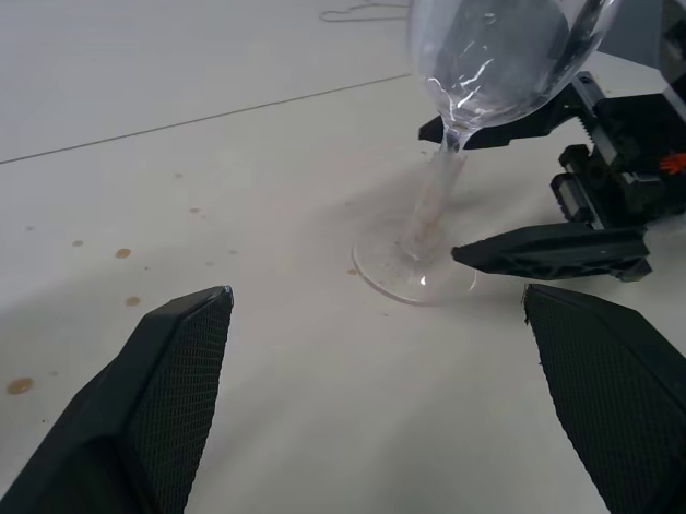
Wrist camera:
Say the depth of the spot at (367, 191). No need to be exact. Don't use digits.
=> twenty-seven centimetres
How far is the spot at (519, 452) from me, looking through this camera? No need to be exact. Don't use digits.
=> fifteen centimetres
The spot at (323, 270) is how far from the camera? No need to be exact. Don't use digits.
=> twenty-one centimetres
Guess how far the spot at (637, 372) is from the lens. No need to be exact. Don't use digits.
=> seven centimetres
